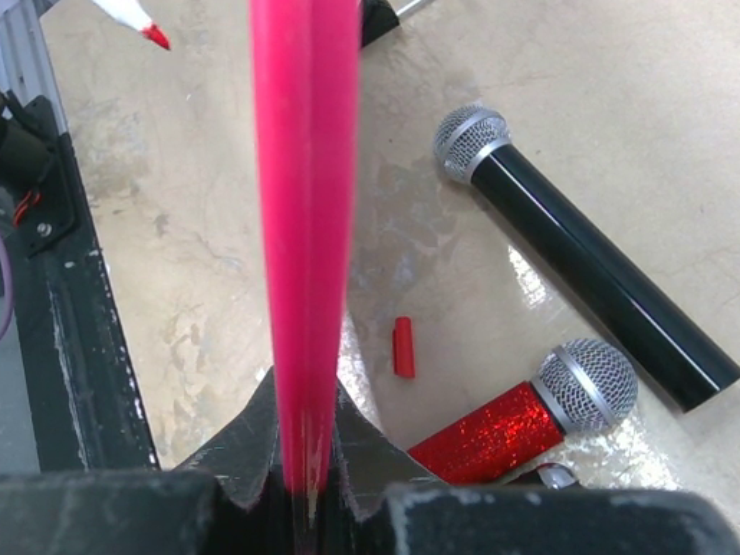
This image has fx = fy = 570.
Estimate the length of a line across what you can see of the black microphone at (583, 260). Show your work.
Physical span ≈ 22.2 cm
Endpoints: (447, 117), (712, 396)
Span in the image = sqrt((712 - 447)^2 + (396 - 117)^2) = 385 px
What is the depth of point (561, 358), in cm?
30.0
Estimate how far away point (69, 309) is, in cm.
52.7
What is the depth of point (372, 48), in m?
0.470
